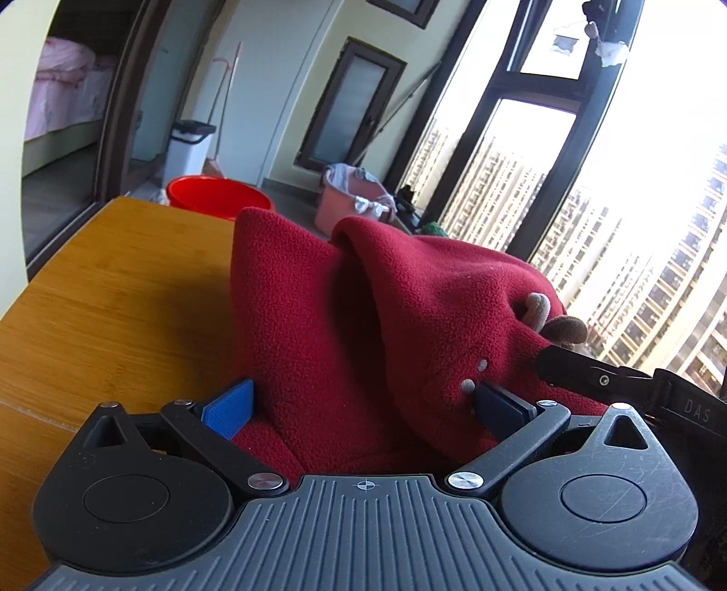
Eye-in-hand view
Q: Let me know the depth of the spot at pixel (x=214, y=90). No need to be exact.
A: 171 centimeters from the camera.
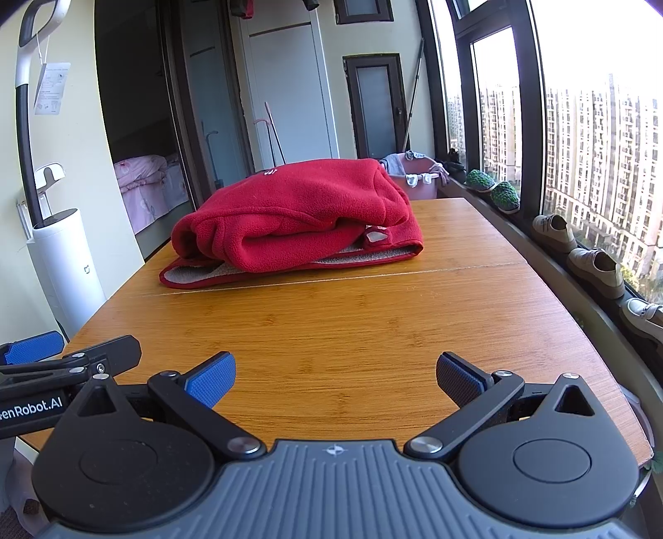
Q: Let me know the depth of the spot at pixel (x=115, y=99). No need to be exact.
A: 210 centimeters from the camera.
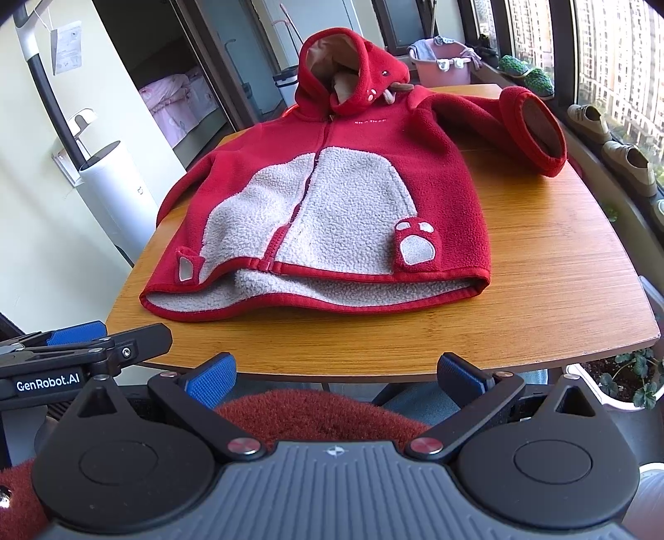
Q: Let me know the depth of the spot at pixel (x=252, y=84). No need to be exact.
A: 206 centimeters from the camera.
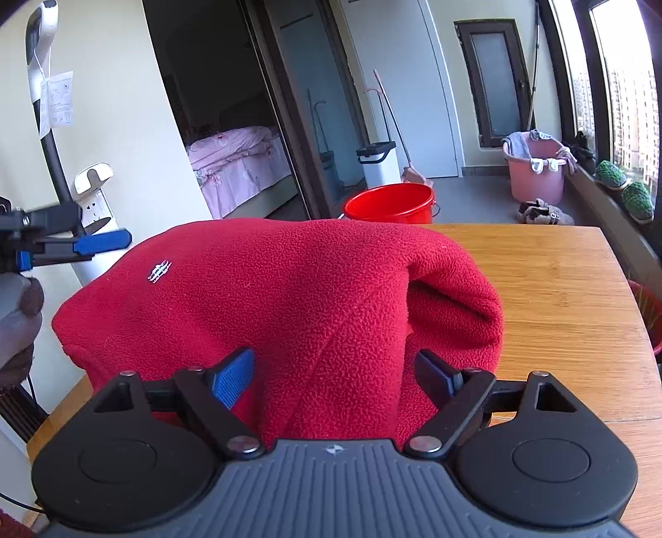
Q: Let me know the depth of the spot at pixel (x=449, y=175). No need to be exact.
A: 222 centimeters from the camera.
